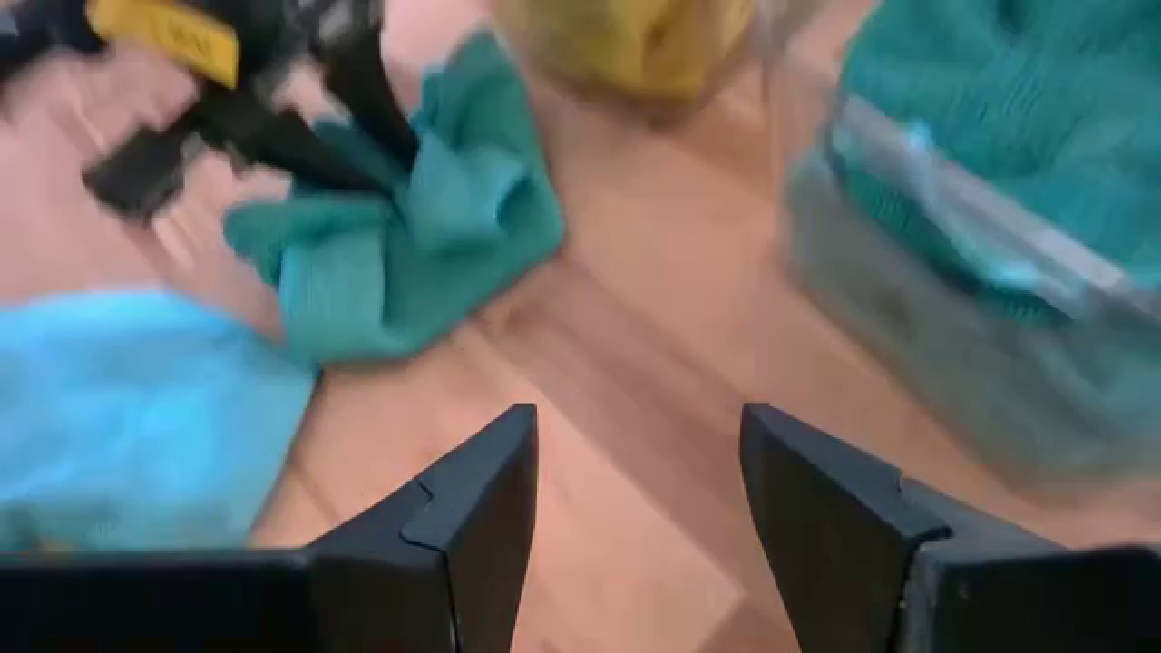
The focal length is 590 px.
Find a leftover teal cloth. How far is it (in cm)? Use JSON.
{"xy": [381, 269], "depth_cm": 26.4}
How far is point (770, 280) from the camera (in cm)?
24.3
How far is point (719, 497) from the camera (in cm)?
20.5
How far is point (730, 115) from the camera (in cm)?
29.4
